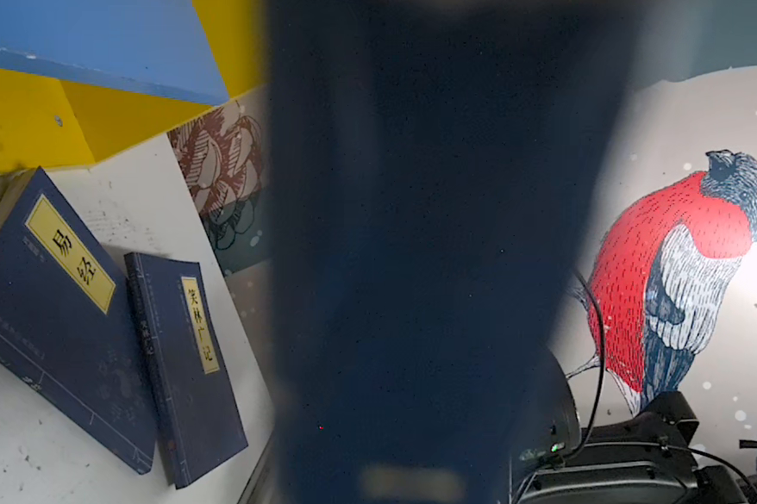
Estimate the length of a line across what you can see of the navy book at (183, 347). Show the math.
Physical size ≈ 18.4 cm
Edges: (165, 259), (209, 470)
Size in the image = sqrt((209 - 165)^2 + (470 - 259)^2) = 216 px
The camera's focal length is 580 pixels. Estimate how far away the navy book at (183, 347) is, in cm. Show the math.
Depth = focal length * physical size / size in the image = 580 * 18.4 / 216 = 49.4 cm
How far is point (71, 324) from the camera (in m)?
0.41
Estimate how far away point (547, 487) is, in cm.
40.8
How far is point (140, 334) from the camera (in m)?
0.48
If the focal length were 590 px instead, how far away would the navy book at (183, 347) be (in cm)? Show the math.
Depth = focal length * physical size / size in the image = 590 * 18.4 / 216 = 50.3 cm
